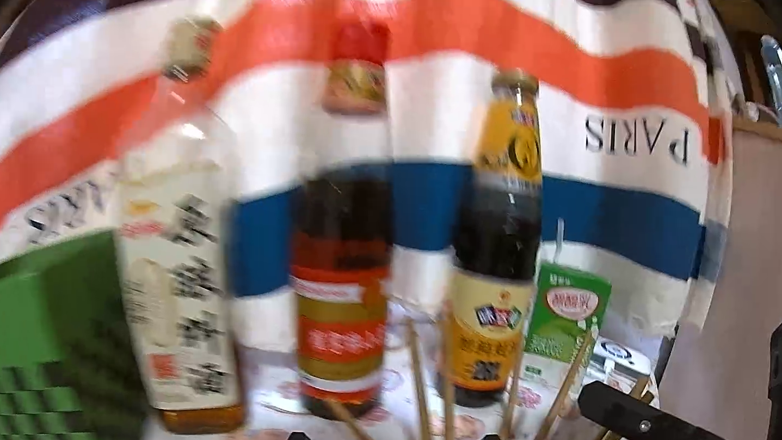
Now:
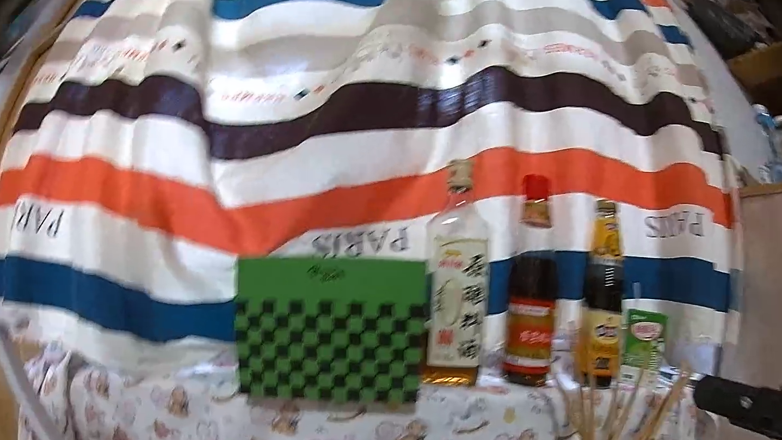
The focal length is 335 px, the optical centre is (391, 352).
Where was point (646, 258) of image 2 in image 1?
[581, 183]
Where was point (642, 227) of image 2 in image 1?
[578, 132]
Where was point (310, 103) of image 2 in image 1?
out of view
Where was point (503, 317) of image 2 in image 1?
[283, 299]
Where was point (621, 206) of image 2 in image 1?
[542, 89]
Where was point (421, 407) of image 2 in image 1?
out of view
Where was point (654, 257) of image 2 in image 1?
[595, 183]
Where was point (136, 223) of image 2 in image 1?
out of view
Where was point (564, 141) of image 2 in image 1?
out of view
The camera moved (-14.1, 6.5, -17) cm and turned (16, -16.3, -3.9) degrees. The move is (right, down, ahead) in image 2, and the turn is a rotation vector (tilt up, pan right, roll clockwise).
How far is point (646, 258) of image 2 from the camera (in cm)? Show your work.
Match in image 1: (581, 183)
Lens distortion: too large to triangulate
Estimated depth ≈ 38.1 cm
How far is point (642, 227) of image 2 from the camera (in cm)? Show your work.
Match in image 1: (578, 132)
Lens distortion: too large to triangulate
Estimated depth ≈ 37.1 cm
